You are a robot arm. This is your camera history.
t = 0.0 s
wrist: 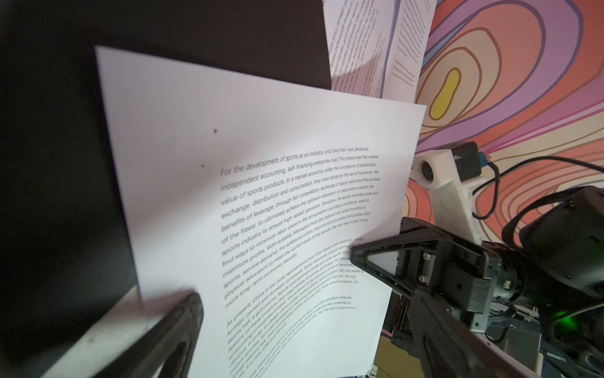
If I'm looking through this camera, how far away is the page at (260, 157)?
10.6 cm
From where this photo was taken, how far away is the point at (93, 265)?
6.2 cm
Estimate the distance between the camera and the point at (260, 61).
9.2 cm
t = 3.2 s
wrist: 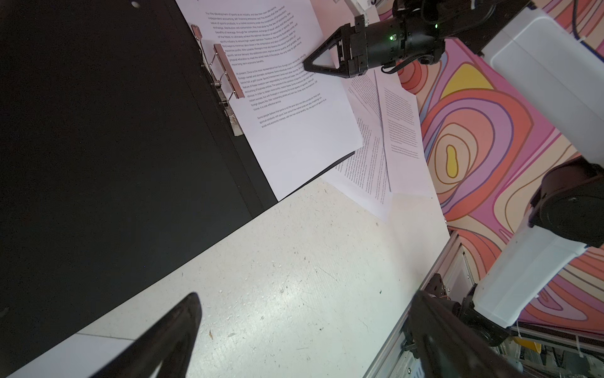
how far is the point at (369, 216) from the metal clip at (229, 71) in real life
34.9 cm
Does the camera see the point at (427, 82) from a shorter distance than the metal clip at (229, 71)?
no
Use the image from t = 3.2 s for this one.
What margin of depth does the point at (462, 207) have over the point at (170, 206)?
42.6 cm
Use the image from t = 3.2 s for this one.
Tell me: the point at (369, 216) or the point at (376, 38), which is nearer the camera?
the point at (376, 38)
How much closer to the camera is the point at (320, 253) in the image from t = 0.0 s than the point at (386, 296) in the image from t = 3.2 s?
24.3 cm
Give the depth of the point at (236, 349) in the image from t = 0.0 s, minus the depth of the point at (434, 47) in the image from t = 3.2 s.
-19.1 cm
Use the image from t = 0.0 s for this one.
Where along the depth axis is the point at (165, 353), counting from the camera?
7.2 cm
